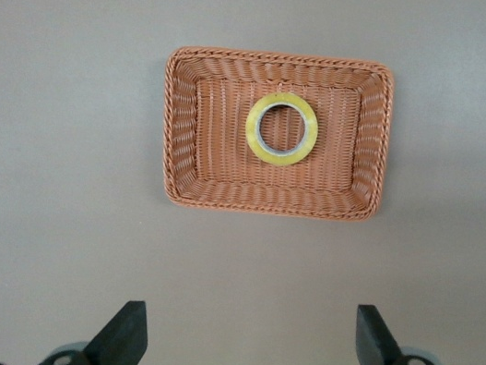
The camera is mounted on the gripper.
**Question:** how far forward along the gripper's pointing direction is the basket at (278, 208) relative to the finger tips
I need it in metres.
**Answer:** 0.412

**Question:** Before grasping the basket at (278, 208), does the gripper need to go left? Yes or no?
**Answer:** no

